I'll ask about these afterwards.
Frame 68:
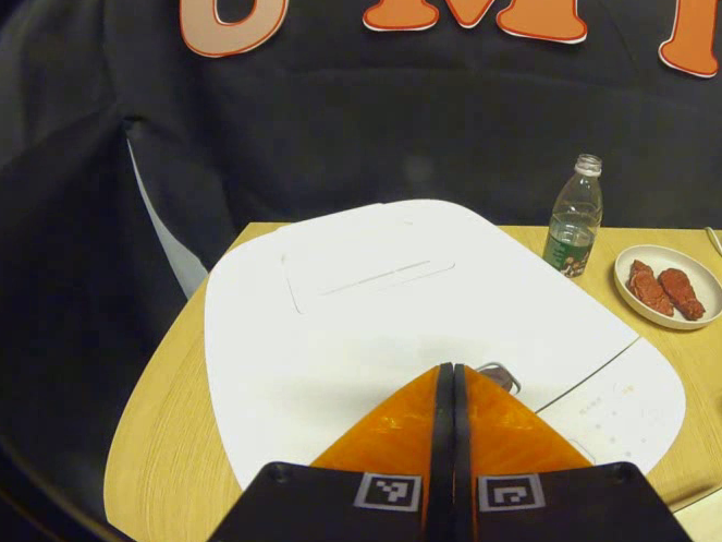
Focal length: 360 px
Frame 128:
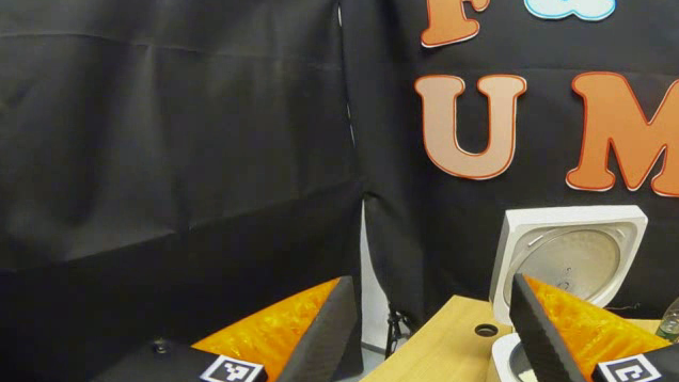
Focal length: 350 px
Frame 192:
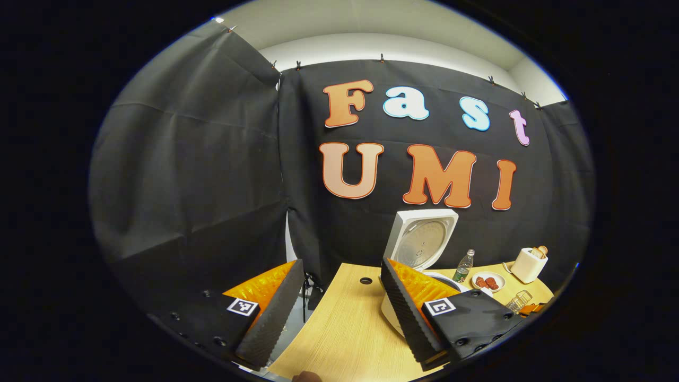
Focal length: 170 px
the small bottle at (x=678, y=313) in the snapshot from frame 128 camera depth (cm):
32.4
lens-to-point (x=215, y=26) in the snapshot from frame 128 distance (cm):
66.7
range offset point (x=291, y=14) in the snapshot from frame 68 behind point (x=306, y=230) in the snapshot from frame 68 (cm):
13.7
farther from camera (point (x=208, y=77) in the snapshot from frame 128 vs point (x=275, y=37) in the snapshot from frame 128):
point (x=275, y=37) in the snapshot from frame 128
